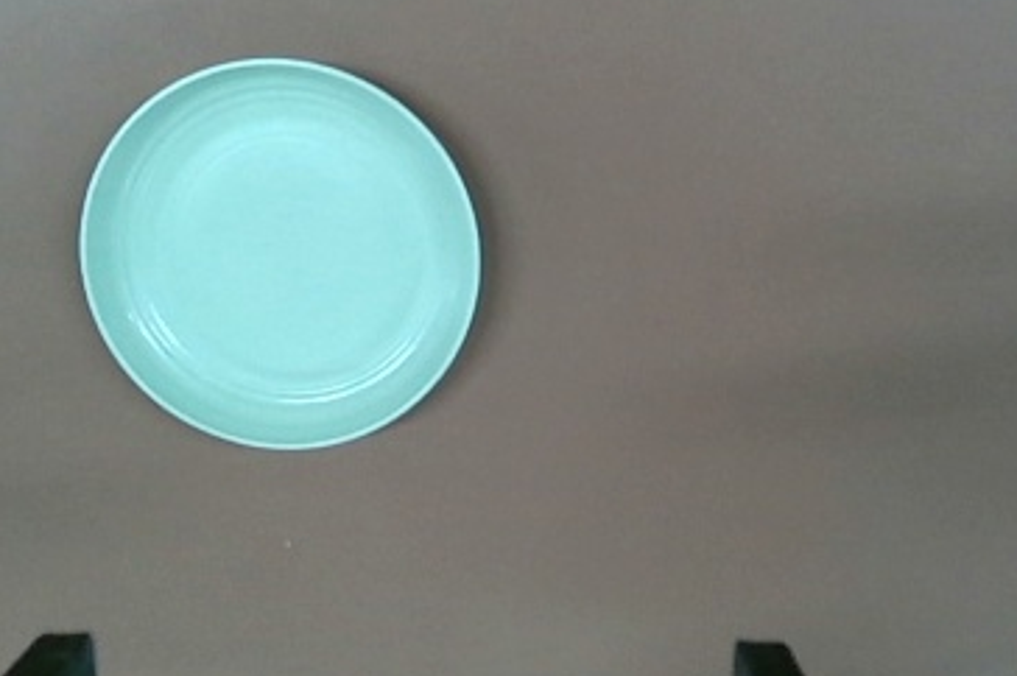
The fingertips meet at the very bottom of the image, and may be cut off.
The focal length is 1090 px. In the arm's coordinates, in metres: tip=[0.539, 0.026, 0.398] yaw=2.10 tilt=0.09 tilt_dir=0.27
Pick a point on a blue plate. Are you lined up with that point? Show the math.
Blue plate: pixel (280, 252)
Where the gripper would land: (482, 242)
Error right in the picture ≈ -0.105 m
Error up in the picture ≈ -0.008 m
Picture right, in the arm's axes = (cos(yaw), sin(yaw)) = (cos(2.10), sin(2.10)) = (-0.505, 0.863)
Picture up, in the arm's axes = (-sin(yaw), cos(yaw)) = (-0.863, -0.505)
Move = error right · picture right + error up · picture up = -0.105 · (-0.505, 0.863) + (-0.008) · (-0.863, -0.505) = (0.060, -0.087) m
Target = tip + move = (0.539, 0.026) + (0.060, -0.087) = (0.599, -0.061) m
Length of the move = √(0.060² + (-0.087)²) = 0.106 m
Lined up (within 0.02 m)? 0.106 ≥ 0.02, so no
